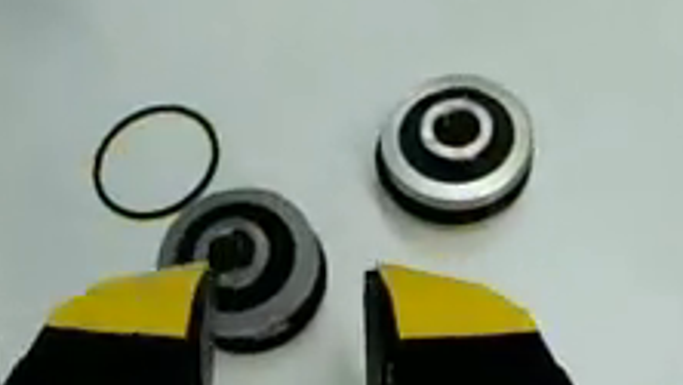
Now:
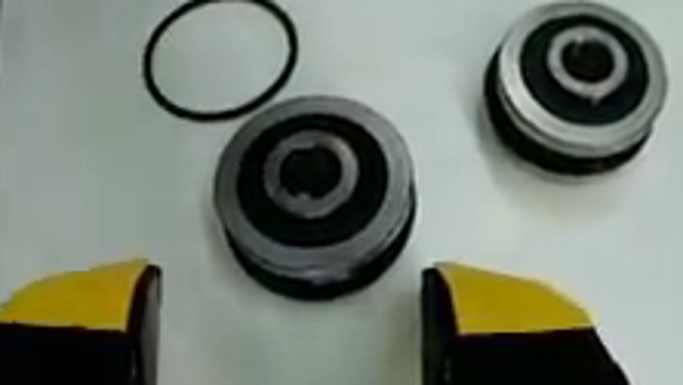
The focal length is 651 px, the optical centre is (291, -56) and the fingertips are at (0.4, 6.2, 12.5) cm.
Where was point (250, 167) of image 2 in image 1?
[184, 253]
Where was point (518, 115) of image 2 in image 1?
[402, 183]
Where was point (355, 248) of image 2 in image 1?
[271, 311]
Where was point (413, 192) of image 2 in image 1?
[322, 258]
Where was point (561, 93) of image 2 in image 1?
[435, 160]
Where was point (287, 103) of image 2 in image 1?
[211, 197]
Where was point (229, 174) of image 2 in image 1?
[168, 259]
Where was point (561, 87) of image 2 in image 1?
[434, 155]
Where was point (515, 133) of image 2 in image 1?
[403, 198]
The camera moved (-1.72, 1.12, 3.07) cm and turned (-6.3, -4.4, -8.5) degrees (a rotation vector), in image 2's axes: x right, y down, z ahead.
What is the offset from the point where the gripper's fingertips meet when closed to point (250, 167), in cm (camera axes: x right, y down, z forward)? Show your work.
Same point in image 1: (184, 253)
Lens distortion: too large to triangulate
Depth ≈ 13.2 cm
Right of the camera ≈ -0.9 cm
Down from the camera ≈ 4.7 cm
Offset = (right, down, depth) - fingertips = (-0.9, 4.7, 13.2) - (0.4, 6.2, 12.5) = (-1.3, -1.5, 0.7) cm
Is that point where the fingertips would close? maybe
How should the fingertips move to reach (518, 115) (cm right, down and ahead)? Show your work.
Same point in image 1: (402, 183)
Lens distortion: too large to triangulate
Depth ≈ 13.3 cm
Right of the camera ≈ 5.0 cm
Down from the camera ≈ 3.7 cm
Offset = (right, down, depth) - fingertips = (5.0, 3.7, 13.3) - (0.4, 6.2, 12.5) = (4.6, -2.5, 0.8) cm
Is that point where the fingertips would close? no
